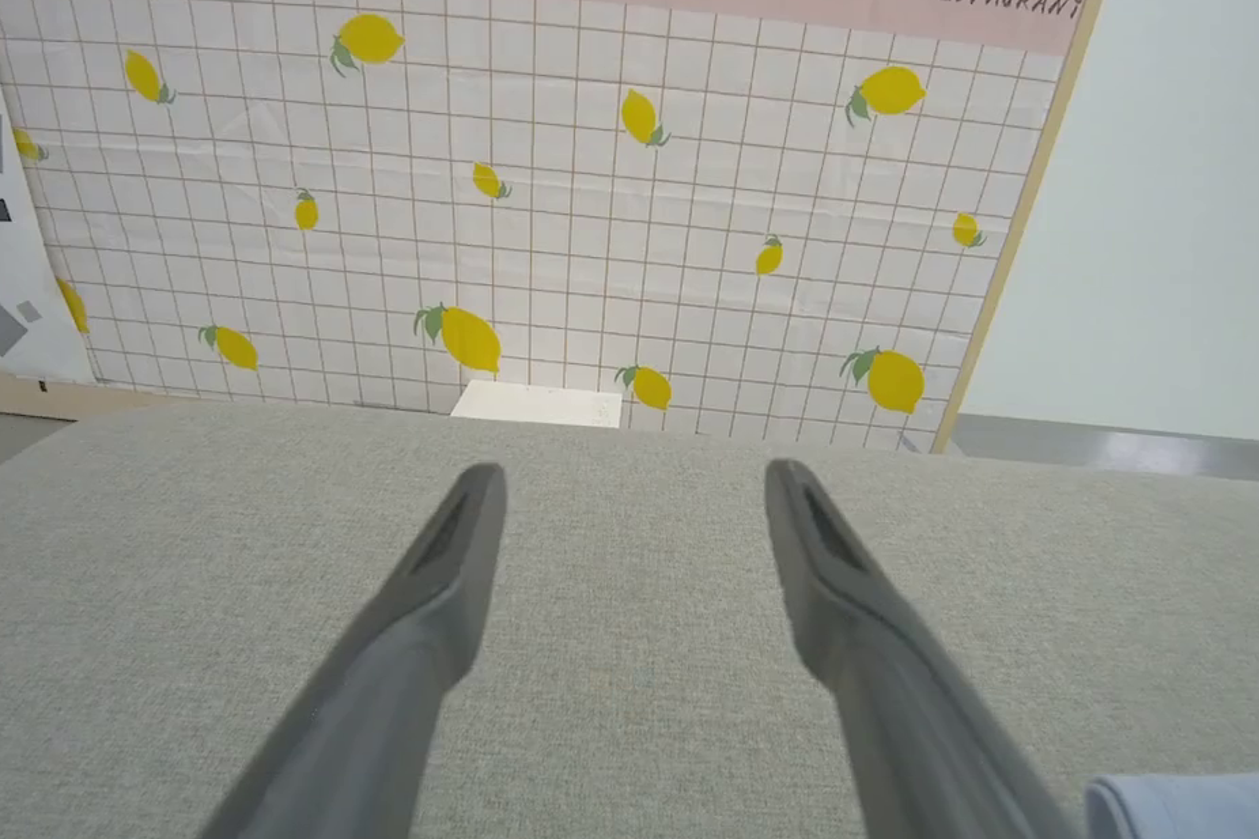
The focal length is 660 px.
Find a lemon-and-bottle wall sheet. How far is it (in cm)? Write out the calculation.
Position in the image: (355, 227)
Endpoints: (29, 170), (1002, 244)
Size in the image = √((1002 − 29)² + (244 − 170)²) = 976 px
Physical size ≈ 124.1 cm
Distance = focal length × physical size / size in the image = 660 × 124.1 / 976 = 83.9 cm
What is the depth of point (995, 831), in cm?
6.0
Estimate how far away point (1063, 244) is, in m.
0.976
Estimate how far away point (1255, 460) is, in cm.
113.9
